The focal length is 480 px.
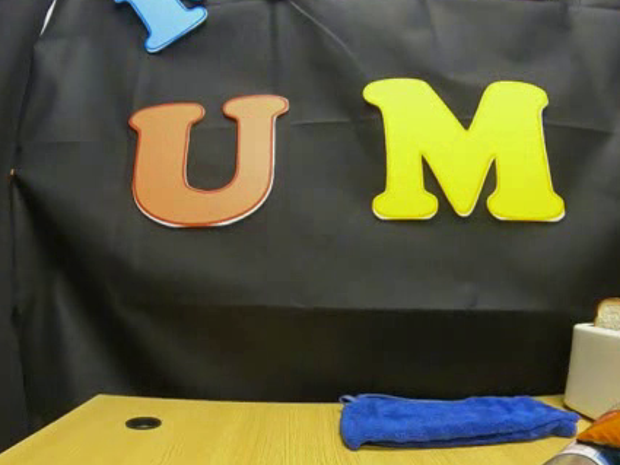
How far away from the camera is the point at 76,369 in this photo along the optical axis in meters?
0.799

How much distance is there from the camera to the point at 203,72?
90.0 cm

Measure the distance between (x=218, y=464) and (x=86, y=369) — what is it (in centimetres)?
47.8

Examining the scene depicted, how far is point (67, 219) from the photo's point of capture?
823mm

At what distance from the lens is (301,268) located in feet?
2.565

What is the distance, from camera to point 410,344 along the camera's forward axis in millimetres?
740

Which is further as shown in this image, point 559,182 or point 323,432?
point 559,182

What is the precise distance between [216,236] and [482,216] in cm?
46.2

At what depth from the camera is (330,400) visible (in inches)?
29.28

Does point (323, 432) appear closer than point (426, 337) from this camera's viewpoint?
Yes

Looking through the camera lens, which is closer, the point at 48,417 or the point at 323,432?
the point at 323,432

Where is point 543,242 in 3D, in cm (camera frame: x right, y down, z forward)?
(40.4, 0.1, 73.9)

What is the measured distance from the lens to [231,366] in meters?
0.768

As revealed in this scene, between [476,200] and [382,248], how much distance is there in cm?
19.1

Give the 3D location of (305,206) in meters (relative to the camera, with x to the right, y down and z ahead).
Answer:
(-0.007, -0.052, 0.807)

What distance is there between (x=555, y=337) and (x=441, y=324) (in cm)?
21.5

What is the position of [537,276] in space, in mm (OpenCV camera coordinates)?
(392, 65, 731)

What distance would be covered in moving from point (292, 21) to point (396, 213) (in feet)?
1.678

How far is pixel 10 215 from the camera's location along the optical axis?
825 mm

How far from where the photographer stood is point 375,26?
0.857 m

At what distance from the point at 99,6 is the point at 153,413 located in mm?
1062
